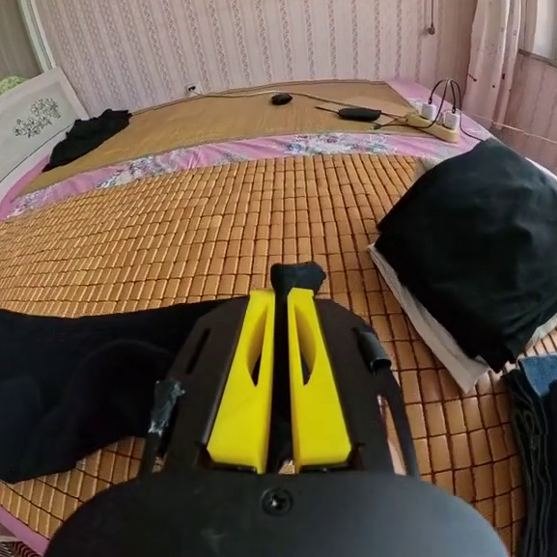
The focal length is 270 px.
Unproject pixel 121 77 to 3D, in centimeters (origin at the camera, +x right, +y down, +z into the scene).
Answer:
(-105.5, -136.3, 136.0)

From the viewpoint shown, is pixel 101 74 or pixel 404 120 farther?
pixel 101 74

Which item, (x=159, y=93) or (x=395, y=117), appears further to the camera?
(x=159, y=93)

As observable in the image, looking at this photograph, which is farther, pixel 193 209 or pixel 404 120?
pixel 404 120

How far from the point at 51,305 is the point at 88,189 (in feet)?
1.789

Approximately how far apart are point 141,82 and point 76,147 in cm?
66.0

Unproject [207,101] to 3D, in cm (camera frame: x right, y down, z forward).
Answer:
(-40.1, -99.5, 132.0)

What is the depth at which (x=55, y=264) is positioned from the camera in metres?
0.560

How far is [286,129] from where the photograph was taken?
86.1 cm

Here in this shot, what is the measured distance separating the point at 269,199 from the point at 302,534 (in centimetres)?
59.4

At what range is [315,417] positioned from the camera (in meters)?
0.065

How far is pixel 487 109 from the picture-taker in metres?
1.151

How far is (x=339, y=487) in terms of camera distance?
4.4cm

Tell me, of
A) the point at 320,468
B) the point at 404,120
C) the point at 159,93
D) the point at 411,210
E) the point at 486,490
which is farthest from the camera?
the point at 159,93

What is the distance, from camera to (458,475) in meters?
0.214

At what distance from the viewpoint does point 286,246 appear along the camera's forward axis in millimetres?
482

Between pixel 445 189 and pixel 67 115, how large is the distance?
2203 millimetres

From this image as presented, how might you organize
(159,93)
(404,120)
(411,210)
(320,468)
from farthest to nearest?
(159,93) → (404,120) → (411,210) → (320,468)

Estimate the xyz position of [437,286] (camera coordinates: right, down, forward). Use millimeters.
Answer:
(200, 8, 306)

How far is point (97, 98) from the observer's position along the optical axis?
4.740ft

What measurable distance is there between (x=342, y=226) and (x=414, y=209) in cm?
17.0

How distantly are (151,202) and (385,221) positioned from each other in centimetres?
57.8

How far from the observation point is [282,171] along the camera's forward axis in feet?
2.172
